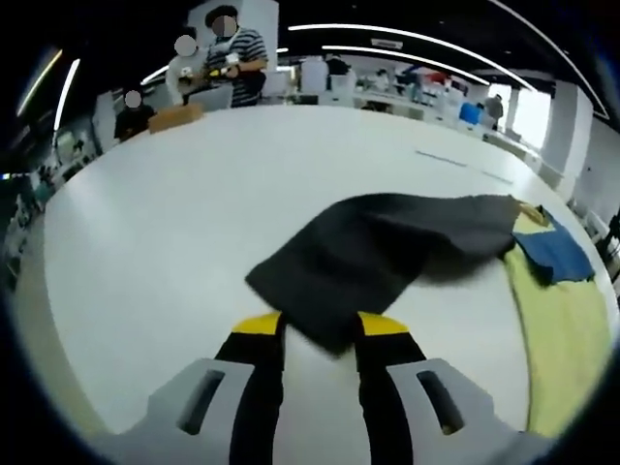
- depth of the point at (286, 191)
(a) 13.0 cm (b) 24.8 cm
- b
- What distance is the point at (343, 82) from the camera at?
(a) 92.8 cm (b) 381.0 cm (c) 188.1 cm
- c
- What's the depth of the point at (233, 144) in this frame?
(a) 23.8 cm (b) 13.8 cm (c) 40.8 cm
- c
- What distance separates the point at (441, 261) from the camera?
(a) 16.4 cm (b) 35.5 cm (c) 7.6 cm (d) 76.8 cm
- a
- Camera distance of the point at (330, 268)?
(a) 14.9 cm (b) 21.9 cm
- a
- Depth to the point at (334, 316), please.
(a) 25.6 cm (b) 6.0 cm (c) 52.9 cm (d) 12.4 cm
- d
